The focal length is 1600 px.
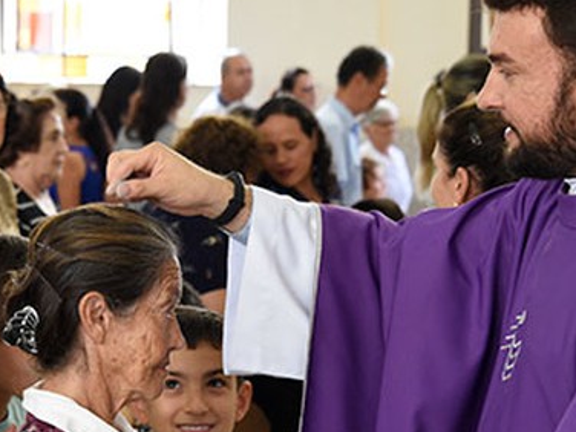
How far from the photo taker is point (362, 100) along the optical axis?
8.62 meters

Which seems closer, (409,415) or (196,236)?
(409,415)

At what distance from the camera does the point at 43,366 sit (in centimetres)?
238

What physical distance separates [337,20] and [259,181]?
256 inches

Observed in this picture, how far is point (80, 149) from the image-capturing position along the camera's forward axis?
25.2 ft

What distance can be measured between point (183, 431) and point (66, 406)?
81 centimetres

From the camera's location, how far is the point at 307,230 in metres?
2.73

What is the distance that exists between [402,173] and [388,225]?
641 cm

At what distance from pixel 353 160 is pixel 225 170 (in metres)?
3.14

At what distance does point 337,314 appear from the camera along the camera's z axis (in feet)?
8.80

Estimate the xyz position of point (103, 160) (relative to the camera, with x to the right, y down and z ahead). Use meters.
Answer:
(-0.90, -0.27, 7.81)

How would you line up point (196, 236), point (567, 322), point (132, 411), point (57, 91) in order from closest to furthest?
point (567, 322)
point (132, 411)
point (196, 236)
point (57, 91)

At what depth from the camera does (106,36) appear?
12396 mm

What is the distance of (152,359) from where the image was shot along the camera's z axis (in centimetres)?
239

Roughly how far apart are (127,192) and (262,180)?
114 inches

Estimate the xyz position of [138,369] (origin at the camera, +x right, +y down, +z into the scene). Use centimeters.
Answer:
(-22, 23, 237)

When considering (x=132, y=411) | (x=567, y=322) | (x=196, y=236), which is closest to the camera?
(x=567, y=322)

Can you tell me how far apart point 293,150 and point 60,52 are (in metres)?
7.04

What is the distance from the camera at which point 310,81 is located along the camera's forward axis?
10.7m

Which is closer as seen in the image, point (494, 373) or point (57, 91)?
point (494, 373)

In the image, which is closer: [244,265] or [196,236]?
[244,265]

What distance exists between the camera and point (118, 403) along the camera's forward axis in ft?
7.75

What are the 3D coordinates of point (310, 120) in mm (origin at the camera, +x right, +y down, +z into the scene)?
(77, -333, 5592)
